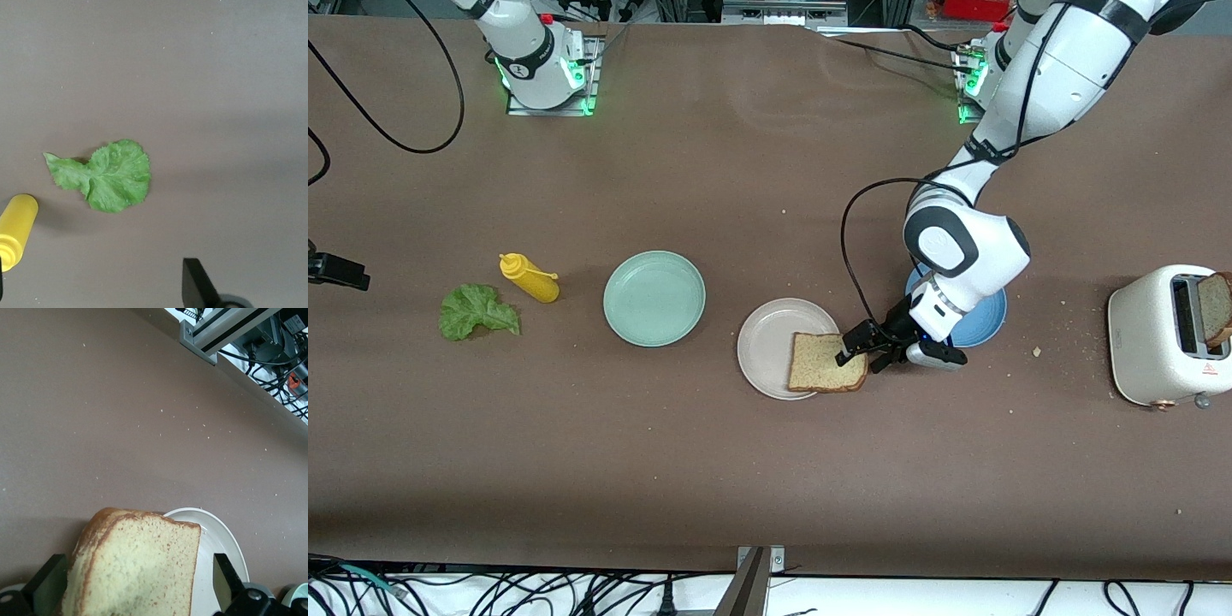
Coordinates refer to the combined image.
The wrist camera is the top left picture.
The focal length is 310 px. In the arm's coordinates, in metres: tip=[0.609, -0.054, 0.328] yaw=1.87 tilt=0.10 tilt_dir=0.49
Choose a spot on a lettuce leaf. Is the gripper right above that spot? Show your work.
Lettuce leaf: at (110, 177)
Spot straight below the gripper: (101, 146)
Error right in the image ≈ 0.011 m
Error up in the image ≈ -0.048 m
Image right, in the arm's axes = (cos(yaw), sin(yaw)) = (cos(1.87), sin(1.87)) = (-0.295, 0.956)
Image up, in the arm's axes = (-sin(yaw), cos(yaw)) = (-0.956, -0.295)
Move = error right × image right + error up × image up = 0.011 × (-0.295, 0.956) + (-0.048) × (-0.956, -0.295) = (0.043, 0.025) m
Target = tip + move = (0.609, -0.054) + (0.043, 0.025) = (0.652, -0.029) m
Length of the move = √(0.043² + 0.025²) = 0.050 m
Lined up (within 0.02 m)? 0.050 ≥ 0.02, so no
